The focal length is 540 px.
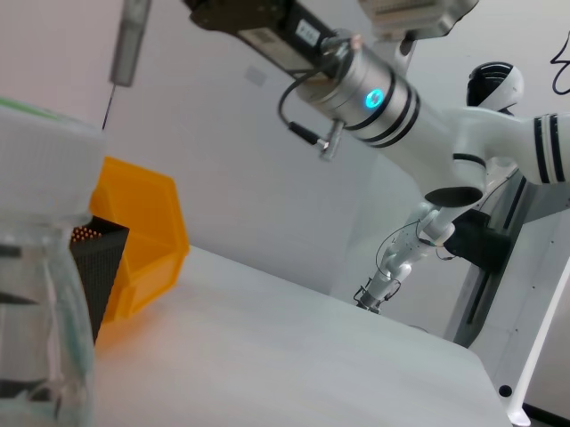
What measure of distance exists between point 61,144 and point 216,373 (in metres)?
0.35

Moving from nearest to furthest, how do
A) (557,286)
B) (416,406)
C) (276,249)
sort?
(416,406) < (276,249) < (557,286)

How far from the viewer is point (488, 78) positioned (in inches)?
75.61

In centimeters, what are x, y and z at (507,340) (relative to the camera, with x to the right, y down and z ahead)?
(77.3, 42.4, 185.8)

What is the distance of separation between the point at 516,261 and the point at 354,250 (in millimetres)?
781

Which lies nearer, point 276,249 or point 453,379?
point 453,379

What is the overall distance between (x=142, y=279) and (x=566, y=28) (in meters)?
2.41

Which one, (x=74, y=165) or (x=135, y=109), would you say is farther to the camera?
(x=135, y=109)

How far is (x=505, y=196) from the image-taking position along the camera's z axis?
189.8 centimetres

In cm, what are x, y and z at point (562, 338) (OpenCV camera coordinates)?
(133.5, 58.1, 258.5)

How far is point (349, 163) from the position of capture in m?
0.77

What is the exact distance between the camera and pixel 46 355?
11.0cm

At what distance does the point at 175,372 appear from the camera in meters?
0.40

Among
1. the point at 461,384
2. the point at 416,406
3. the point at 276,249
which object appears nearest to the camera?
the point at 416,406

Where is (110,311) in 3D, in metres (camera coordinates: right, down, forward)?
(-0.120, 0.069, 0.389)

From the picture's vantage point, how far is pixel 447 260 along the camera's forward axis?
234.4 centimetres

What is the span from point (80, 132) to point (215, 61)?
2.323 feet

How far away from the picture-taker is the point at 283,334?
1.798 ft

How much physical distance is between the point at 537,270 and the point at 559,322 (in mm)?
940

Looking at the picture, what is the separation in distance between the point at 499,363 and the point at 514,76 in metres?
0.98

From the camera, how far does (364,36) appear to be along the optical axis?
2.442 ft

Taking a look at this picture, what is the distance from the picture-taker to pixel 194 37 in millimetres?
779
